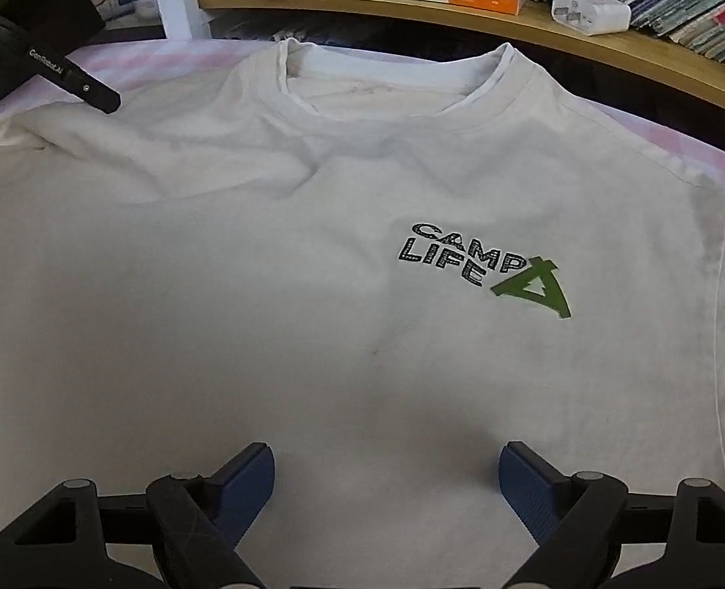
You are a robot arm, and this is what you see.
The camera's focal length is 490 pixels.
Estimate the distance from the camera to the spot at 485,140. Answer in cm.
Approx. 27.9cm
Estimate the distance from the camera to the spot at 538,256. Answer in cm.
Approx. 21.8cm
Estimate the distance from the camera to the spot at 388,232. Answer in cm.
Approx. 23.2cm
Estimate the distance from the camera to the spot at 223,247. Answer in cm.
Approx. 23.3cm
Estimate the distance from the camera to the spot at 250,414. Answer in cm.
Approx. 17.6cm
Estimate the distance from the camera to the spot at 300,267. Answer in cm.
Approx. 22.1cm
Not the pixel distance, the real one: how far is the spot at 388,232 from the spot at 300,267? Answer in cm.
Approx. 4.5cm
